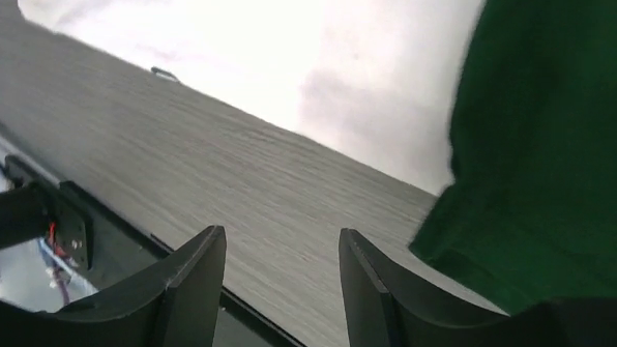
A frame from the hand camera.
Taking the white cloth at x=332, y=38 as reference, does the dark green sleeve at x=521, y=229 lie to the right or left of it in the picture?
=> right
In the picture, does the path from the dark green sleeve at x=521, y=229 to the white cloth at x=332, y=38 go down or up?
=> up
